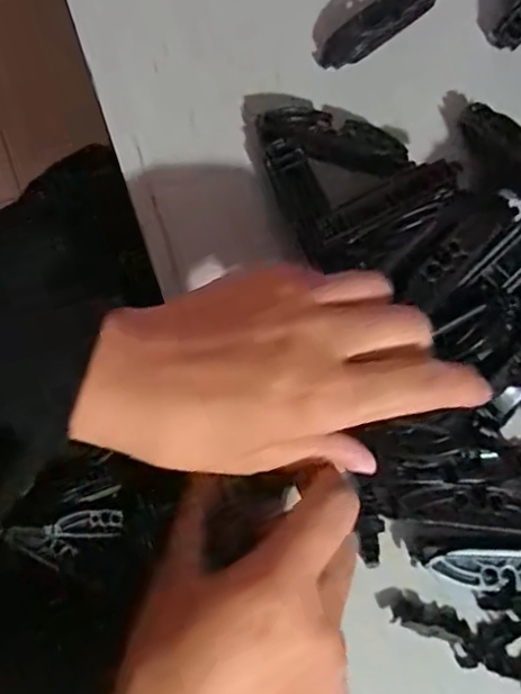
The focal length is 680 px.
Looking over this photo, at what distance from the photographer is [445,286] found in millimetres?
310

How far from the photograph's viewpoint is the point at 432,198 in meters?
0.318

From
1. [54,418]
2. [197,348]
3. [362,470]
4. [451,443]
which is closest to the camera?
[197,348]

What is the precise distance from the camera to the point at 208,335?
9.68 inches

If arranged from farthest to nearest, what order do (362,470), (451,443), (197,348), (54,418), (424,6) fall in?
1. (54,418)
2. (424,6)
3. (451,443)
4. (362,470)
5. (197,348)

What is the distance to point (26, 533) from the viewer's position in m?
0.491

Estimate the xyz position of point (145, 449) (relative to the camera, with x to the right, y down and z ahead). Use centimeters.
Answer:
(-4.2, 3.6, 24.6)

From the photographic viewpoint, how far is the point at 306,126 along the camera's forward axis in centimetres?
33.5

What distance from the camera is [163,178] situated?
13.36 inches

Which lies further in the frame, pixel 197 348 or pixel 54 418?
pixel 54 418

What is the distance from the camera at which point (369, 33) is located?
345 millimetres

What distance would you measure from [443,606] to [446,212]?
0.590 ft

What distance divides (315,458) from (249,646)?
71mm

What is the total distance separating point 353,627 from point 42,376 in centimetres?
29.3

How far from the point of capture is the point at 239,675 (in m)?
0.241

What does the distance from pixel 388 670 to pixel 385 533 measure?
57 mm

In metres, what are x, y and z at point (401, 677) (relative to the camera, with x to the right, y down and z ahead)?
(0.061, 0.143, 0.317)

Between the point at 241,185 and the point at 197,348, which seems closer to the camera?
the point at 197,348

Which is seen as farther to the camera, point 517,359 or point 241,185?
point 241,185

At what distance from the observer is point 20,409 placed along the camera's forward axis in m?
0.499

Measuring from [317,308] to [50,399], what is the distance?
0.317 metres

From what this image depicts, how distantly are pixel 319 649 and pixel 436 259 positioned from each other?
6.65 inches

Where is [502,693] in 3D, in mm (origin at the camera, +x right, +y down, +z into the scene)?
(105, 151, 323)
